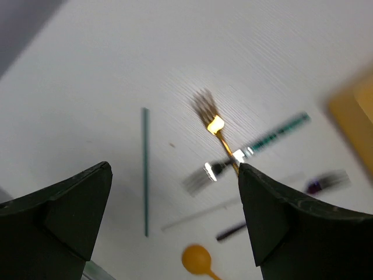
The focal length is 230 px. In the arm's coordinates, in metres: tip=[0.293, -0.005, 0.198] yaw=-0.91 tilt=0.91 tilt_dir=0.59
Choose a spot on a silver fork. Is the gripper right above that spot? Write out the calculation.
Silver fork: at (203, 176)
Where the gripper would land: (167, 156)
Error right in the image ≈ 0.054 m
Error up in the image ≈ -0.030 m
Image right, in the arm's axes = (cos(yaw), sin(yaw)) = (cos(-0.91), sin(-0.91)) = (0.614, -0.790)
Image up, in the arm's axes = (-sin(yaw), cos(yaw)) = (0.790, 0.614)
Move = error right × image right + error up × image up = 0.054 × (0.614, -0.790) + (-0.030) × (0.790, 0.614) = (0.009, -0.061) m
Target = tip + move = (0.293, -0.005) + (0.009, -0.061) = (0.302, -0.066) m
Length of the move = √(0.009² + (-0.061)²) = 0.062 m
Lined up (within 0.02 m)? 0.062 ≥ 0.02, so no
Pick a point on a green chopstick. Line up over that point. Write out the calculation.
Green chopstick: at (144, 171)
Where the gripper would land: (167, 156)
Error right in the image ≈ -0.033 m
Error up in the image ≈ -0.023 m
Image right, in the arm's axes = (cos(yaw), sin(yaw)) = (cos(-0.91), sin(-0.91)) = (0.614, -0.790)
Image up, in the arm's axes = (-sin(yaw), cos(yaw)) = (0.790, 0.614)
Move = error right × image right + error up × image up = -0.033 × (0.614, -0.790) + (-0.023) × (0.790, 0.614) = (-0.038, 0.012) m
Target = tip + move = (0.293, -0.005) + (-0.038, 0.012) = (0.255, 0.007) m
Length of the move = √((-0.038)² + 0.012²) = 0.040 m
Lined up before the move (within 0.02 m)? 0.040 ≥ 0.02, so no
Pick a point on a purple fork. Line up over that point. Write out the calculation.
Purple fork: at (327, 181)
Where the gripper would land: (167, 156)
Error right in the image ≈ 0.246 m
Error up in the image ≈ -0.038 m
Image right, in the arm's axes = (cos(yaw), sin(yaw)) = (cos(-0.91), sin(-0.91)) = (0.614, -0.790)
Image up, in the arm's axes = (-sin(yaw), cos(yaw)) = (0.790, 0.614)
Move = error right × image right + error up × image up = 0.246 × (0.614, -0.790) + (-0.038) × (0.790, 0.614) = (0.121, -0.218) m
Target = tip + move = (0.293, -0.005) + (0.121, -0.218) = (0.414, -0.223) m
Length of the move = √(0.121² + (-0.218)²) = 0.249 m
Lined up before the move (within 0.02 m)? 0.249 ≥ 0.02, so no
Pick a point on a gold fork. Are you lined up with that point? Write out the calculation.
Gold fork: at (217, 130)
Where the gripper would land: (167, 156)
Error right in the image ≈ 0.073 m
Error up in the image ≈ 0.039 m
Image right, in the arm's axes = (cos(yaw), sin(yaw)) = (cos(-0.91), sin(-0.91)) = (0.614, -0.790)
Image up, in the arm's axes = (-sin(yaw), cos(yaw)) = (0.790, 0.614)
Move = error right × image right + error up × image up = 0.073 × (0.614, -0.790) + 0.039 × (0.790, 0.614) = (0.076, -0.034) m
Target = tip + move = (0.293, -0.005) + (0.076, -0.034) = (0.369, -0.039) m
Length of the move = √(0.076² + (-0.034)²) = 0.083 m
Lined up (within 0.02 m)? 0.083 ≥ 0.02, so no
